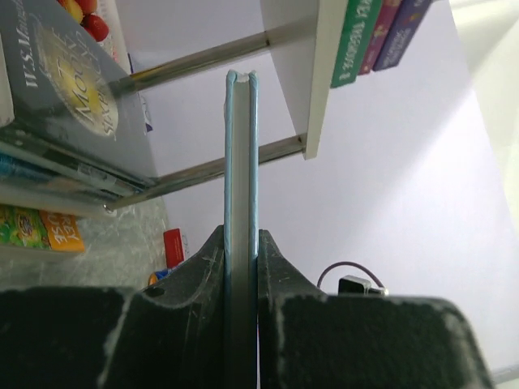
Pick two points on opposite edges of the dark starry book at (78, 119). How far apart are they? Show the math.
Physical size ≈ 15.4 cm
Endpoints: (78, 23), (78, 179)
Size in the image = 179 - 23 = 156 px
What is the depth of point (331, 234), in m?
0.828
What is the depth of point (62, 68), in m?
0.258
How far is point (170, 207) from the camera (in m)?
0.861
